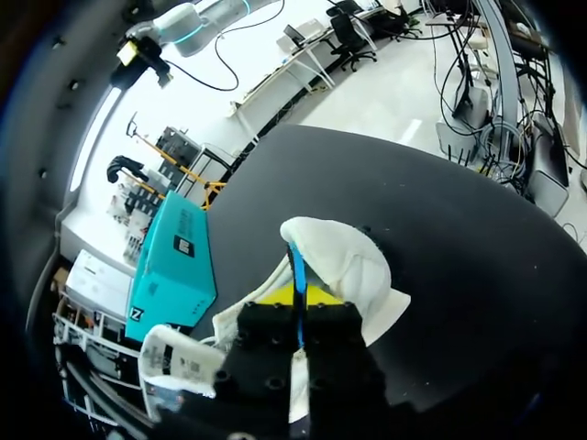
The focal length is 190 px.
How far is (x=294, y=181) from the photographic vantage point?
0.362 meters

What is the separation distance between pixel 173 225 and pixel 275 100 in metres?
3.045

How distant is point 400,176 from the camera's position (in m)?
0.218

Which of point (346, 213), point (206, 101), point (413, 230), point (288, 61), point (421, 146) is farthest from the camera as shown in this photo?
point (206, 101)

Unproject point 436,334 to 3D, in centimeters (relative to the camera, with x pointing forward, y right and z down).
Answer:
(11.1, 12.0, 10.3)

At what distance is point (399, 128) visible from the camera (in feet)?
4.050

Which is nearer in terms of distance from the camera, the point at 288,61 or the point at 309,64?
the point at 288,61

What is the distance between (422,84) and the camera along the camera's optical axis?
1263 mm

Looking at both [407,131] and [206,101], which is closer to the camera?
[407,131]

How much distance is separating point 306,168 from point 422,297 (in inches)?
11.45

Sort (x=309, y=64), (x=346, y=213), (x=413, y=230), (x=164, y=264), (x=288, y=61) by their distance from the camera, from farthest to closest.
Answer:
(x=309, y=64), (x=288, y=61), (x=164, y=264), (x=346, y=213), (x=413, y=230)

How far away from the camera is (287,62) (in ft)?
6.753

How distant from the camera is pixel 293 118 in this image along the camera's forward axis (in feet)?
8.688

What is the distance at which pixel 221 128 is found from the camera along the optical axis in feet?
8.516

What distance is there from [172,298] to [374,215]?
1.242ft

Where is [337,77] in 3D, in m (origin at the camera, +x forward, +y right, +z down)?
(2.486, 0.646, -2.228)

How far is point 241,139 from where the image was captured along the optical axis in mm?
2838

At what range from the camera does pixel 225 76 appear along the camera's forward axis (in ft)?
7.182

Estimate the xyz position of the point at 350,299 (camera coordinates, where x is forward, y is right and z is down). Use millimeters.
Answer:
(97, 29, 46)

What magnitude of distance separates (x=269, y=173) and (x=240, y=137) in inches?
108.41

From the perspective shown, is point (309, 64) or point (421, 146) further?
point (309, 64)

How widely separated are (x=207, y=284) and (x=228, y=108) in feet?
9.509

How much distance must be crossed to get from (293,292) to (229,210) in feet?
1.448
